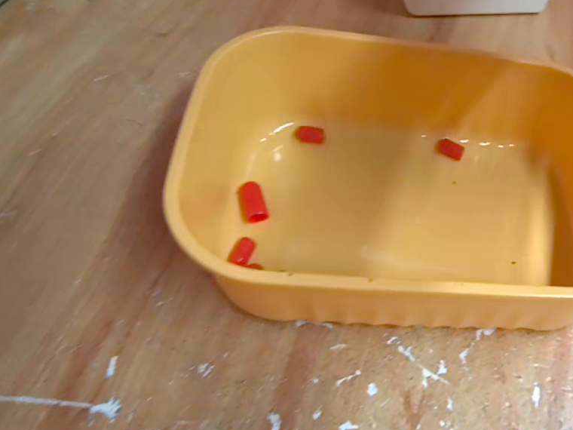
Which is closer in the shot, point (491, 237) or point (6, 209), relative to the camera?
point (491, 237)

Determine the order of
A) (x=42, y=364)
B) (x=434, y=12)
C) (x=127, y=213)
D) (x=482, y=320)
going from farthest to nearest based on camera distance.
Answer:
1. (x=434, y=12)
2. (x=127, y=213)
3. (x=42, y=364)
4. (x=482, y=320)

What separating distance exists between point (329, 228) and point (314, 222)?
0.01m

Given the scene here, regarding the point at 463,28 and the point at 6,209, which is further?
the point at 463,28

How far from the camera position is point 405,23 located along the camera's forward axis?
434mm

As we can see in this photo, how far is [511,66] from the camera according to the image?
1.018 feet

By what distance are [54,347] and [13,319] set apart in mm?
26

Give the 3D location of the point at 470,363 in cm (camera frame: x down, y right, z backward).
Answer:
(7.7, 10.0, -26.2)

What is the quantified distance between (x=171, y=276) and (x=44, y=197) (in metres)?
0.09

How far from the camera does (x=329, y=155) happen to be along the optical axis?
1.156ft

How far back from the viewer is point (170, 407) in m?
0.27

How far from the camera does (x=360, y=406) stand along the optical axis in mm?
257

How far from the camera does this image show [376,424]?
251 millimetres

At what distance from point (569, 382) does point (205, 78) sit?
25.8 centimetres

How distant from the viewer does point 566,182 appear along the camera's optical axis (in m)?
0.32

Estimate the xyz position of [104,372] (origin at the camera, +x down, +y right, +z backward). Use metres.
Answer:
(0.073, -0.083, -0.284)

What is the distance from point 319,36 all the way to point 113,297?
18.2 centimetres

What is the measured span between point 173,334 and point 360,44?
7.56 inches

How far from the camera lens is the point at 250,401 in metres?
0.27

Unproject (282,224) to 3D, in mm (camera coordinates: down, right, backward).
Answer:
(6, 0, -324)

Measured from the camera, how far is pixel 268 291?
0.26 m

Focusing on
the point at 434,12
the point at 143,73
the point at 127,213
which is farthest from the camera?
the point at 434,12

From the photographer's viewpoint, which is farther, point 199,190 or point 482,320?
point 199,190
